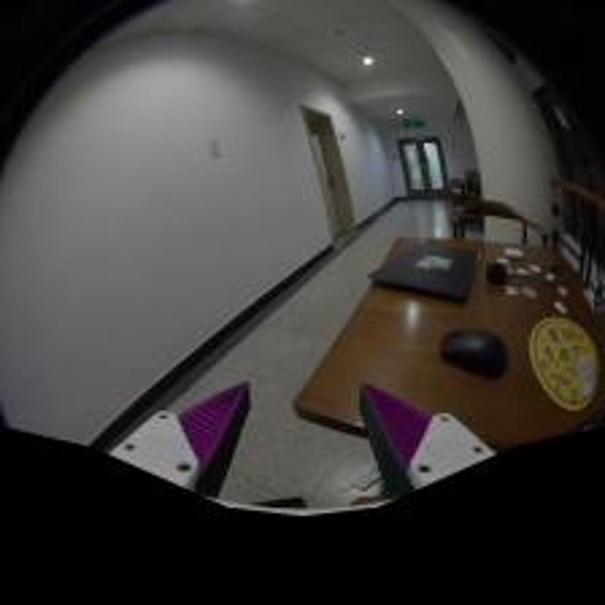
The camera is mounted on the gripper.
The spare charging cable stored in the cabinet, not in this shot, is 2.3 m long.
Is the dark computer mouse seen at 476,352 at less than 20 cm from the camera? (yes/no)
No

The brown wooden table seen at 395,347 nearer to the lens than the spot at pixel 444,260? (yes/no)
Yes

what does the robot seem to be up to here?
Approaching a table, maybe to pick something up

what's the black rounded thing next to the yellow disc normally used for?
It's a computer mouse, used to move the pointer and click on a computer.

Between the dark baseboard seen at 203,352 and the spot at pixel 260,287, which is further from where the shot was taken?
Probably the spot at pixel 260,287.

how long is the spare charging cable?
2.3 m

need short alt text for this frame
Gripper beside a wooden table in a hallway

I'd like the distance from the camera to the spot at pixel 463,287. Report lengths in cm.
Close to 39.5 cm.

